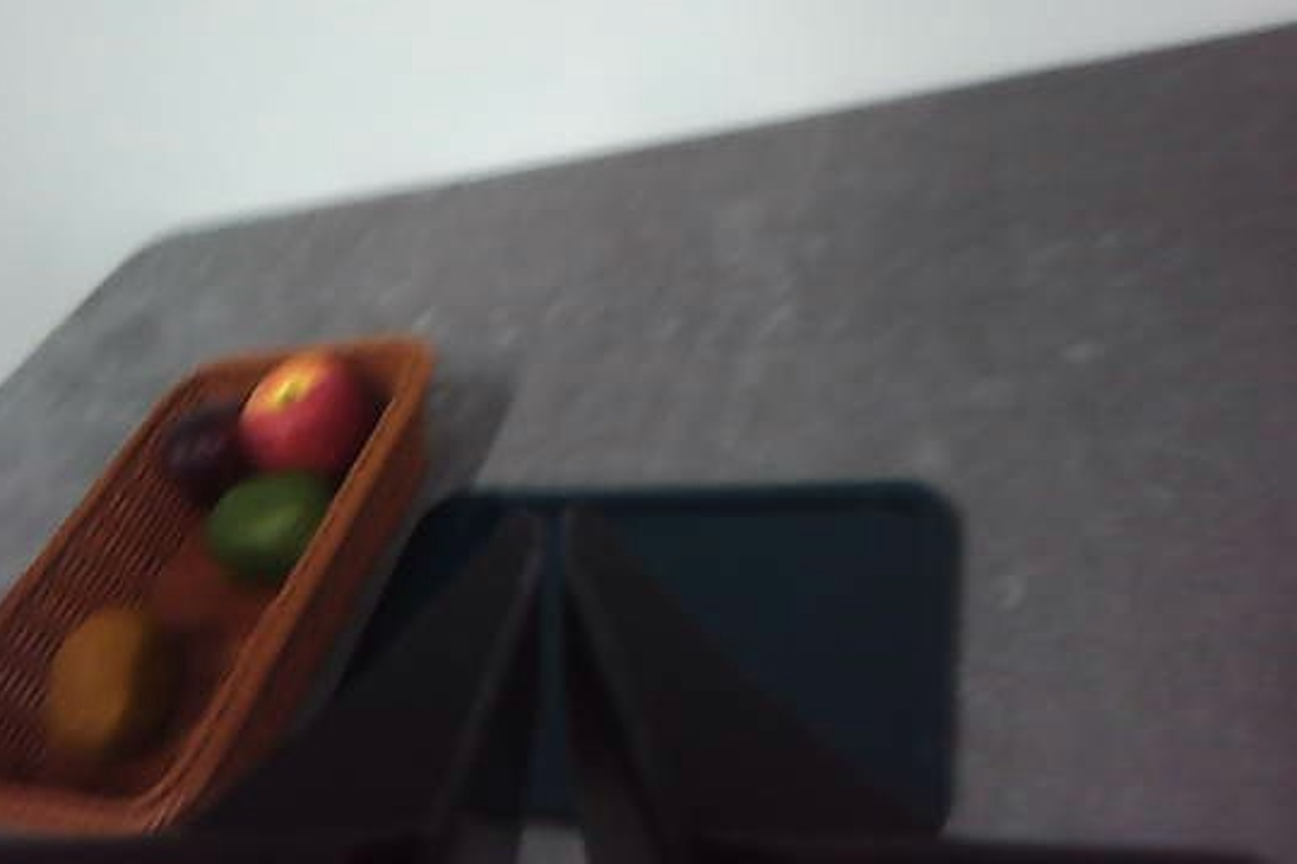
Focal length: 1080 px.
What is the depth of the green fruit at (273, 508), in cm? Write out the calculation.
True size: about 5.7 cm
Edge pixels: (232, 570), (297, 472)
Apparent size = sqrt((297 - 232)^2 + (570 - 472)^2) = 118 px
Distance = focal length * true size / apparent size = 1080 * 5.7 / 118 = 52.2 cm
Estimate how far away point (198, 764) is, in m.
0.424
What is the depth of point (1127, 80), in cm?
65.4
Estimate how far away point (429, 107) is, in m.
0.871
